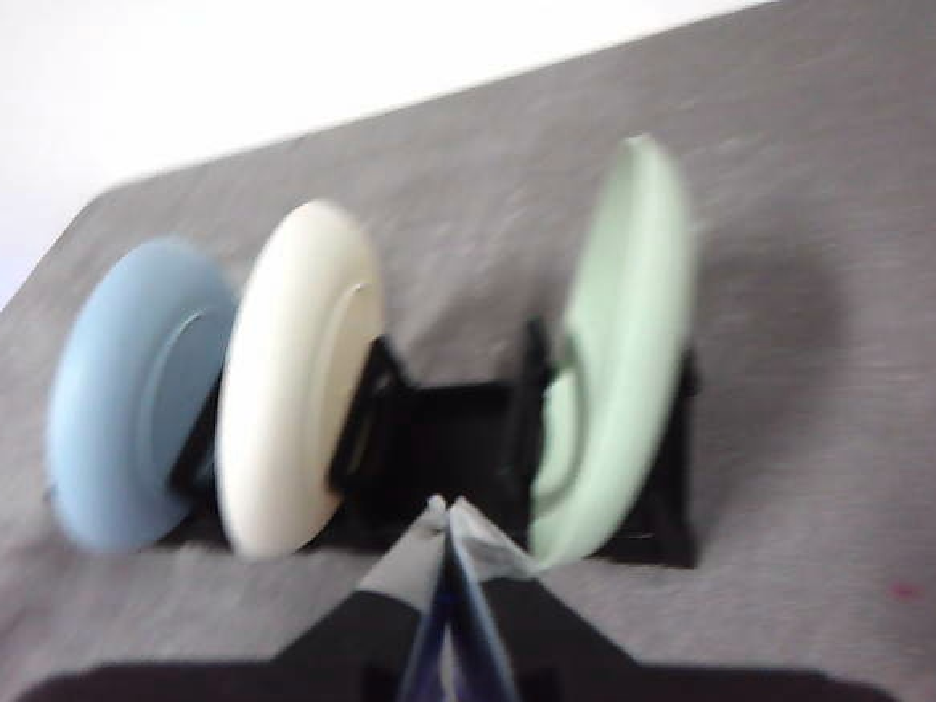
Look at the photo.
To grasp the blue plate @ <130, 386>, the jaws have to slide left.
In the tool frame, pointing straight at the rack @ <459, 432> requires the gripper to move down.
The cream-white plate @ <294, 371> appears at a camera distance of 32.3 centimetres.
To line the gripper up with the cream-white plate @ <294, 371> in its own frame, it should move 7.0 centimetres left and 4.0 centimetres down.
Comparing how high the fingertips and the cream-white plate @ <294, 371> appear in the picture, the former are lower.
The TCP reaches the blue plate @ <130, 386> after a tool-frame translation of 17.5 centimetres left, 7.3 centimetres down and 26.7 centimetres forward.
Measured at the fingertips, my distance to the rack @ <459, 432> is 34.4 centimetres.
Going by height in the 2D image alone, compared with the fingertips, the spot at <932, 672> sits lower.
